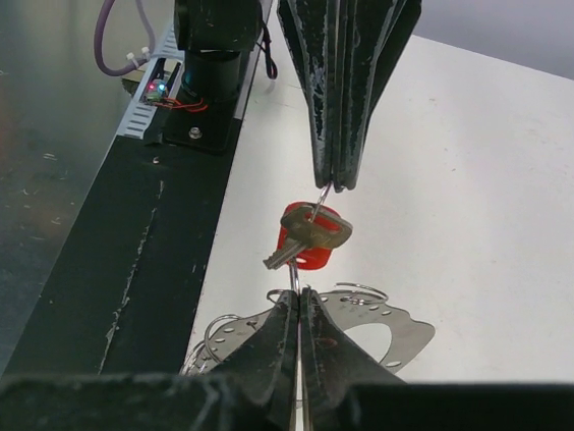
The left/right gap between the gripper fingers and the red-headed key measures 0.4 centimetres right.
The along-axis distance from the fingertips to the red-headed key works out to 1.2 centimetres.
